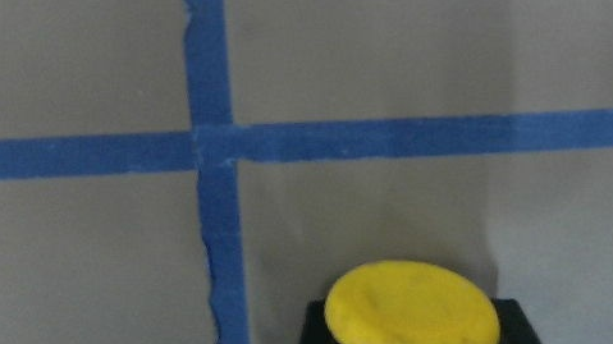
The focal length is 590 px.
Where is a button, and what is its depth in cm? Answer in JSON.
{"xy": [412, 320], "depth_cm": 13.2}
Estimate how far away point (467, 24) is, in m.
0.143
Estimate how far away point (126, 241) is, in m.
0.149
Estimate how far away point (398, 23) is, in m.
0.141
